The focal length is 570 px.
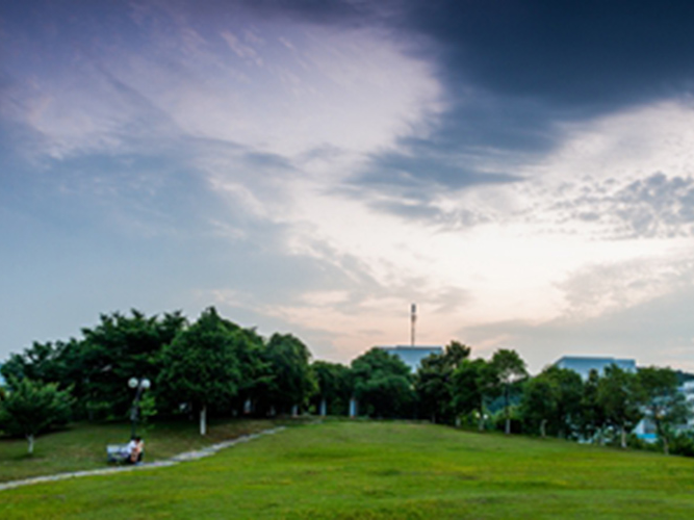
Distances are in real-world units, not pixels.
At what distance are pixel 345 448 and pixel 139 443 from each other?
584 inches

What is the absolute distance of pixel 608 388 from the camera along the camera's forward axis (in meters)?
56.4

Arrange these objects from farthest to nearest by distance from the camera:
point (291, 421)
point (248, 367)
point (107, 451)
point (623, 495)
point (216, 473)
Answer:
point (291, 421), point (248, 367), point (107, 451), point (216, 473), point (623, 495)

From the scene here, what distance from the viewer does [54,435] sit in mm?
47743

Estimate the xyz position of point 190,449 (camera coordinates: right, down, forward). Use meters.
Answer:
(-11.25, 13.73, 41.64)

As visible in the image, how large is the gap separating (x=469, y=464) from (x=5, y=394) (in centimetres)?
2619

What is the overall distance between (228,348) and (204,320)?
338 centimetres

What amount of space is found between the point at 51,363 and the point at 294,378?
86.3 ft

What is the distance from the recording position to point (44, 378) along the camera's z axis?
61.1 meters

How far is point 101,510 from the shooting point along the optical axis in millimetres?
17404

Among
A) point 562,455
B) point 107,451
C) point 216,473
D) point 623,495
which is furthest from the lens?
point 562,455

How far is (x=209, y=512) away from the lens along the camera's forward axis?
1658 cm

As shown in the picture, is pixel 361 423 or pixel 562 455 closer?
pixel 562 455

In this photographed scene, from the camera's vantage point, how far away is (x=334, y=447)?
4215cm

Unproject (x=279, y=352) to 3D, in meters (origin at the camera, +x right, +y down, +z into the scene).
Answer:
(-8.01, 10.97, 68.26)

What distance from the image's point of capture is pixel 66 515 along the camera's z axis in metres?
16.7

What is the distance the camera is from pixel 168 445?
42.0 metres

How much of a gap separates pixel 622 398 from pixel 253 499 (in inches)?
1893

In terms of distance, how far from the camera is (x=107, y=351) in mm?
58218

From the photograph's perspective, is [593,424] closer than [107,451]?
No

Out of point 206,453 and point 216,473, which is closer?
point 216,473

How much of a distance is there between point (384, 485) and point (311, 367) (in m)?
58.1

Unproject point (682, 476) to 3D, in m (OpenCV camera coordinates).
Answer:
(15.36, 9.96, 25.91)
